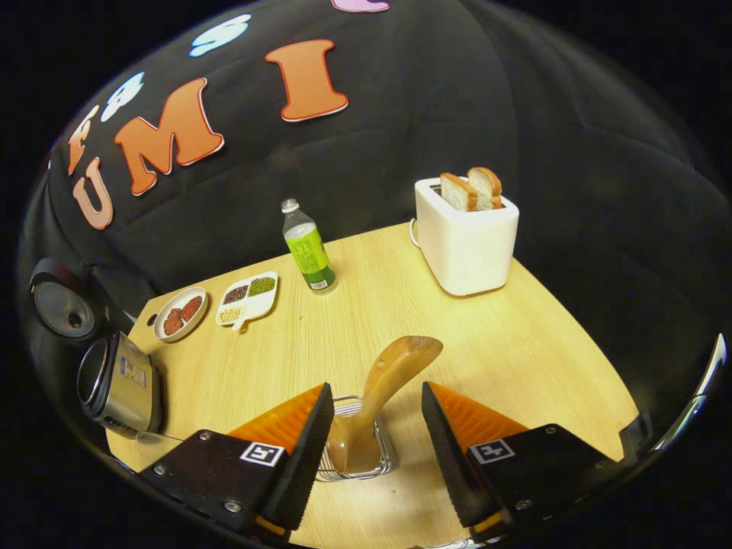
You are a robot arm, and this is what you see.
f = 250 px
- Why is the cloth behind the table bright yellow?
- The cloth behind the table isn't yellow; it is black.
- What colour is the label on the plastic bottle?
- Mostly green
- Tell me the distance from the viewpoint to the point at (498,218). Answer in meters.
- approx. 0.288m
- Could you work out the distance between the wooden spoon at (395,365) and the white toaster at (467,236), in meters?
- approx. 0.249m
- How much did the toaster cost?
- The photo doesn't show what the toaster cost, so I can't tell.
